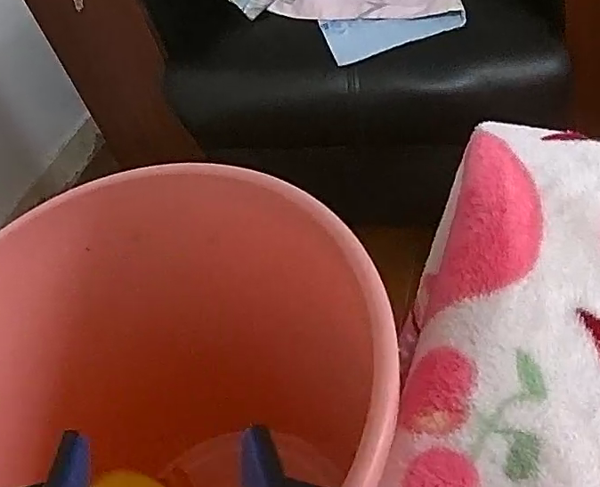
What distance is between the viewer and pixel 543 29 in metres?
0.602

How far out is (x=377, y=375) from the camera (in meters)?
0.154

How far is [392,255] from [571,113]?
337 mm

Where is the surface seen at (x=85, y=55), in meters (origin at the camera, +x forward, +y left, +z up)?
(0.750, 0.308, 0.292)

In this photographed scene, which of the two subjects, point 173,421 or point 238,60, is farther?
point 238,60

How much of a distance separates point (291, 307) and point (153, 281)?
0.268 ft

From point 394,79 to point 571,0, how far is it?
0.798 feet

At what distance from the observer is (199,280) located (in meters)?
0.262

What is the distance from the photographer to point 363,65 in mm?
643

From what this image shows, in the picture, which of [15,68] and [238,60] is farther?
[15,68]

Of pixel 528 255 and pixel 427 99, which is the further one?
pixel 427 99

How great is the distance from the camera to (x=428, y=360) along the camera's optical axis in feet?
0.605

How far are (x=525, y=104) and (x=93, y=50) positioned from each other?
59.5cm

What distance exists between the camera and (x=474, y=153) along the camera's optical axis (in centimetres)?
24.9

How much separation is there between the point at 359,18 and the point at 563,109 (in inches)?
10.98

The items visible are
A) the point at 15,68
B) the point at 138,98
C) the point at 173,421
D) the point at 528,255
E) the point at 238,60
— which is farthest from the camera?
the point at 15,68

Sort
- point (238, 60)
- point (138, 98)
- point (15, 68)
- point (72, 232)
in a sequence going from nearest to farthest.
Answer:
point (72, 232) < point (238, 60) < point (138, 98) < point (15, 68)

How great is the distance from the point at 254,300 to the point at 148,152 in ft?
2.259

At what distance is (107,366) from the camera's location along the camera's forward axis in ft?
0.946

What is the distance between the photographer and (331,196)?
79.6 centimetres

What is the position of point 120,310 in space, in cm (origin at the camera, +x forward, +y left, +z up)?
(27.8, 9.4, -3.5)

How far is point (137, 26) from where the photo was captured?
2.284 ft

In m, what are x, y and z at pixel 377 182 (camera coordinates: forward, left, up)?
(0.753, -0.108, 0.085)
